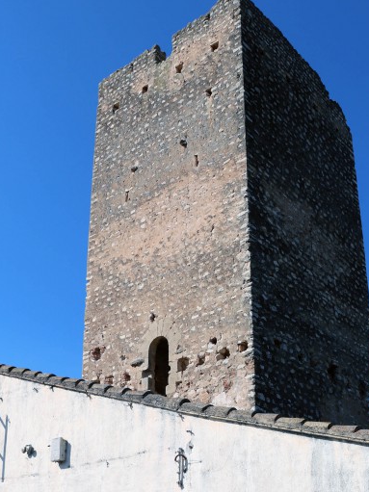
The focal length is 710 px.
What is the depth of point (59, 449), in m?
9.000
